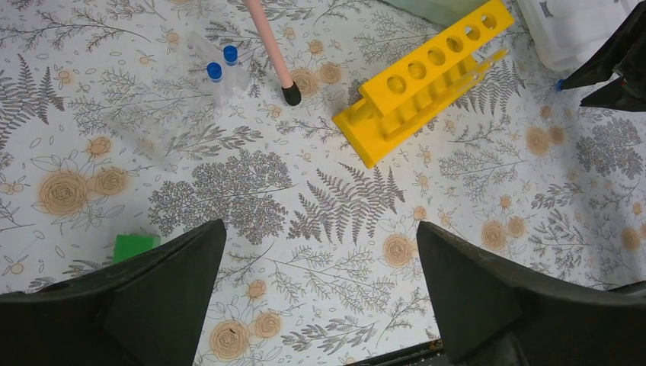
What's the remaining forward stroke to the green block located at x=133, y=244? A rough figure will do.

Around 7 cm forward.

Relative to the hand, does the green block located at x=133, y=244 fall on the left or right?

The answer is left.

